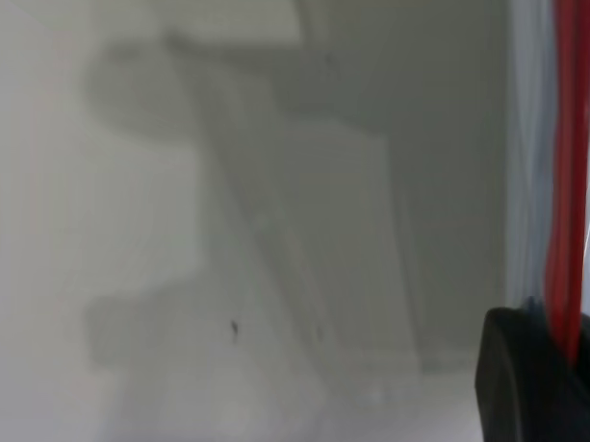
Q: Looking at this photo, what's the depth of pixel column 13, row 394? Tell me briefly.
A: 196mm or so.
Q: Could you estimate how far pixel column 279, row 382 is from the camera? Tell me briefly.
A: Maybe 208mm.
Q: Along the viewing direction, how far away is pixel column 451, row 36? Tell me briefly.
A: It's 193mm away.
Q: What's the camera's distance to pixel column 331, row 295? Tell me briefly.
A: That's 205mm.
